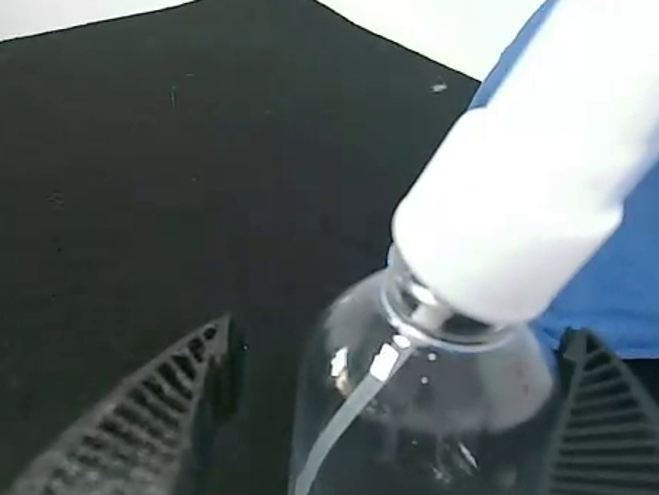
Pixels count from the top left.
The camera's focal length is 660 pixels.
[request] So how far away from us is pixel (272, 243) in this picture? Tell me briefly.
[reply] 0.251 m or so.
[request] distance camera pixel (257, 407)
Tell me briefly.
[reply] Maybe 0.193 m.
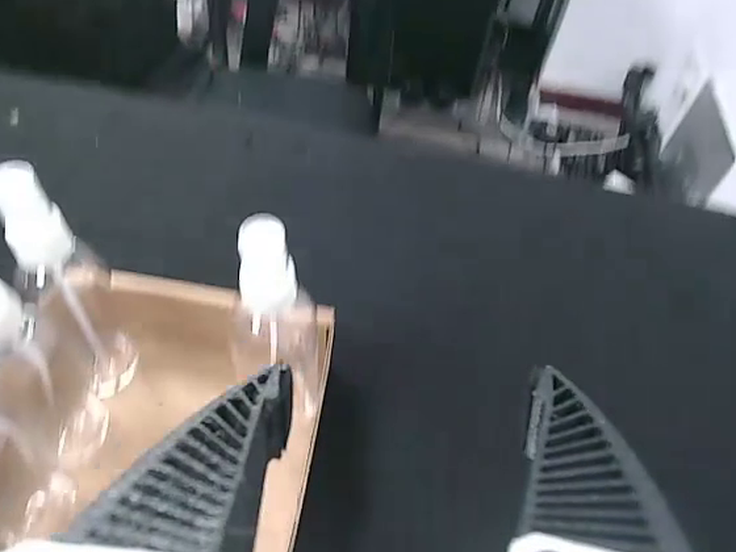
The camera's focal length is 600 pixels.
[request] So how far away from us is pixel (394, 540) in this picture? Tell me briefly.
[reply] 0.290 m or so.
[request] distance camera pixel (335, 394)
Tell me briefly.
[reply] Maybe 0.334 m.
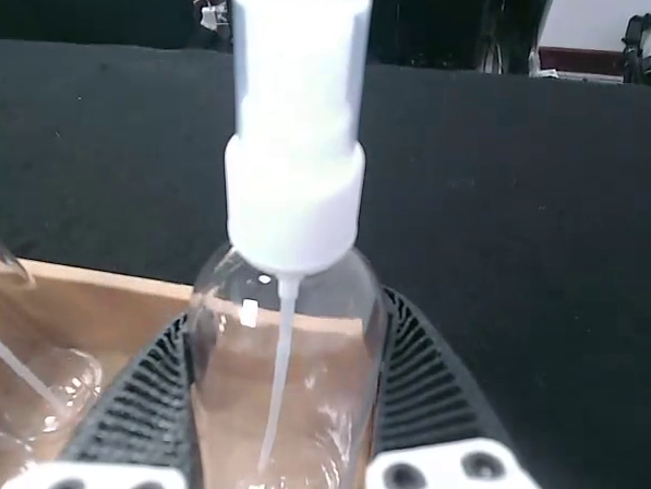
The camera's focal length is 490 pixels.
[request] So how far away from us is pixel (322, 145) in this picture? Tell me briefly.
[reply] 0.079 m or so.
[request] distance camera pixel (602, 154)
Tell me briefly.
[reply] Maybe 0.274 m.
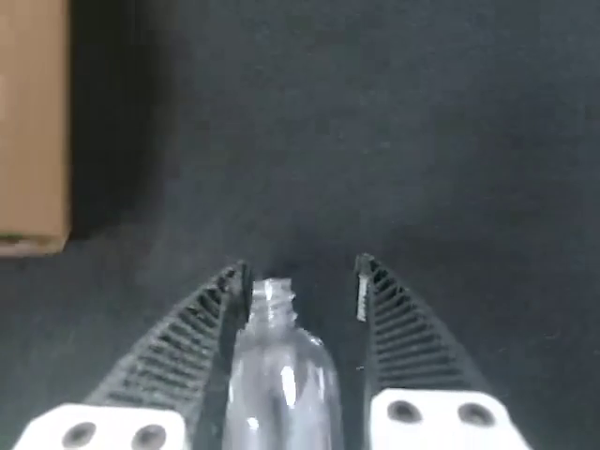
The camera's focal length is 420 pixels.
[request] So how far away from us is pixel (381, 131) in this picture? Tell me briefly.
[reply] 0.160 m or so.
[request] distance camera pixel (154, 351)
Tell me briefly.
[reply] Maybe 0.096 m.
